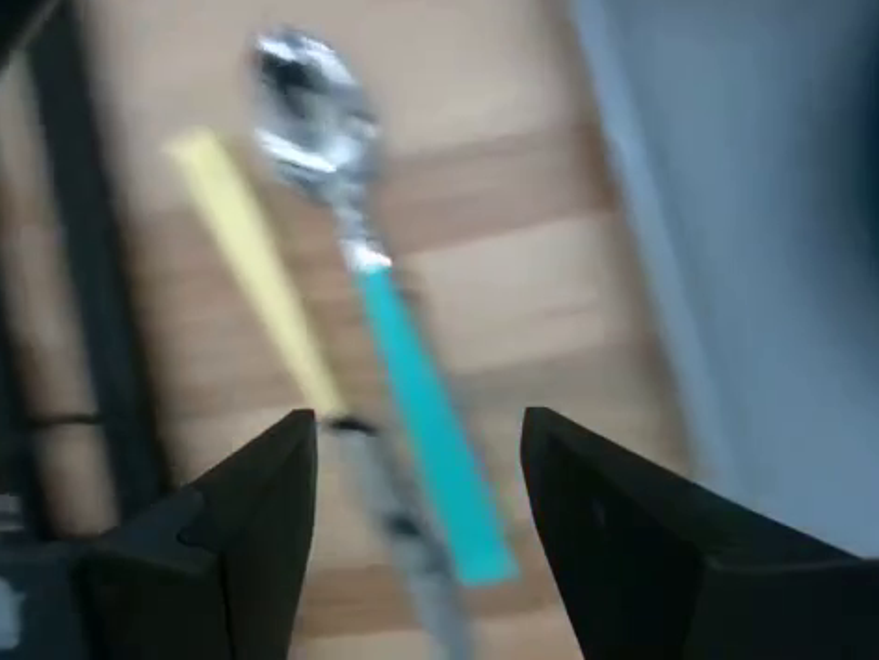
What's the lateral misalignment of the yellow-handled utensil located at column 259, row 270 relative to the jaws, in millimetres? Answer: 51 left
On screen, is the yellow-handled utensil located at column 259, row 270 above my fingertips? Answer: yes
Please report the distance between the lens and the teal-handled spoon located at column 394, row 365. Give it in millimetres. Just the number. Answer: 216
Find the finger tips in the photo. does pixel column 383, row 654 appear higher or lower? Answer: lower
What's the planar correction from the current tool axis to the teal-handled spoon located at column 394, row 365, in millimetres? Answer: 2 left / 30 down
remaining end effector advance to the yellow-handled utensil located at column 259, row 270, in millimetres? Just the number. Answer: 117
